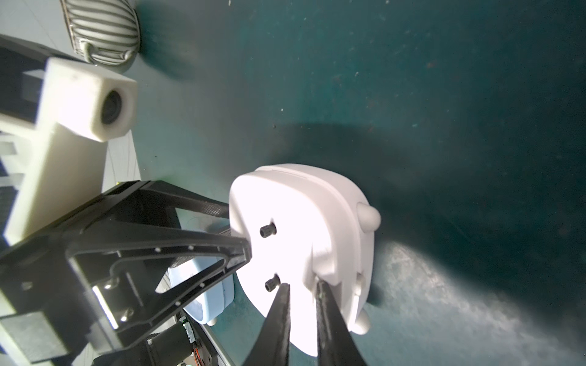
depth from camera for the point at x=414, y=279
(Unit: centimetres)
approx. 10.4 centimetres
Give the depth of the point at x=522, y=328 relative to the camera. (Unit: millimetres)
approx. 80 millimetres
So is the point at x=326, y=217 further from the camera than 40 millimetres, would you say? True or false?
true
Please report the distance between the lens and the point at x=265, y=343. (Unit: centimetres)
approx. 6.6 centimetres
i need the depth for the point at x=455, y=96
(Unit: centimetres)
approx. 8.1 centimetres
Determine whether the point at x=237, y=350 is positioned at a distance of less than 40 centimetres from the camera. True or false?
true
